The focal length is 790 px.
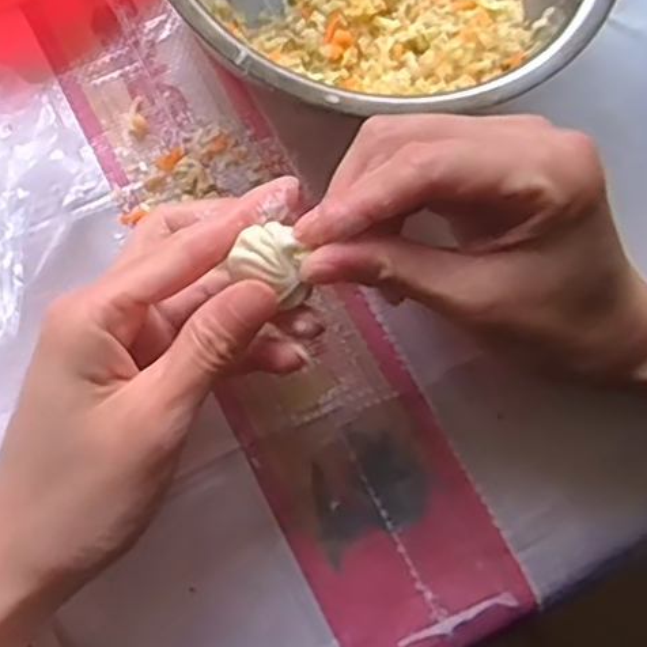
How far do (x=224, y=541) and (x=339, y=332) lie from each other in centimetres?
9.2

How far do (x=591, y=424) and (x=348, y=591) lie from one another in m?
0.12

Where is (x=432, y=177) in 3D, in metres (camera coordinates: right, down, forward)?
(0.031, -0.045, 0.245)

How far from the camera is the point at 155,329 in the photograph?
0.28 metres

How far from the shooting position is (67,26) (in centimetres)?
32.2

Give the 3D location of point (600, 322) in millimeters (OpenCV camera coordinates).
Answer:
(84, -4, 279)

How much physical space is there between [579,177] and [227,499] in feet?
0.56

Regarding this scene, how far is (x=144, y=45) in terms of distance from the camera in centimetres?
32.9

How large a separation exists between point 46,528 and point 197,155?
0.16 meters

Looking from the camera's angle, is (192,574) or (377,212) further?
(192,574)

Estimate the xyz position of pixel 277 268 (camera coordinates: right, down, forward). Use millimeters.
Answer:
(-16, -18, 254)

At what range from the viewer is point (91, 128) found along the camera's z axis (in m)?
0.32

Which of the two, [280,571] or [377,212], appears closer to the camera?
[377,212]

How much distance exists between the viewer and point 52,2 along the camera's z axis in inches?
12.70

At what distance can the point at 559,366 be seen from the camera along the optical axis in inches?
11.32

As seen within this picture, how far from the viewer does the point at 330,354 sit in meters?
0.33

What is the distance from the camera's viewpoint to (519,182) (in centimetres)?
24.6

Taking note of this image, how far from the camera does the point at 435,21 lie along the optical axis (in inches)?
12.98

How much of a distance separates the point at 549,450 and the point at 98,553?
0.621ft
